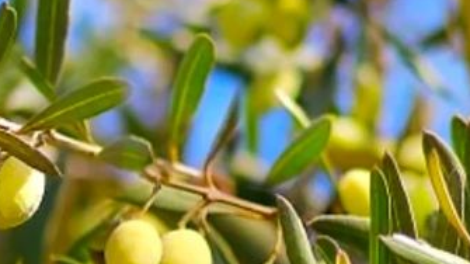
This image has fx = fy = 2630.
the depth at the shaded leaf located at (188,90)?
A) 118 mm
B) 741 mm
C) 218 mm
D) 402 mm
B
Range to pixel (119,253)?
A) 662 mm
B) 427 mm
A
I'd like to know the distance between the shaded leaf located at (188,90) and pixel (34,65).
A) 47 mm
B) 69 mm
A
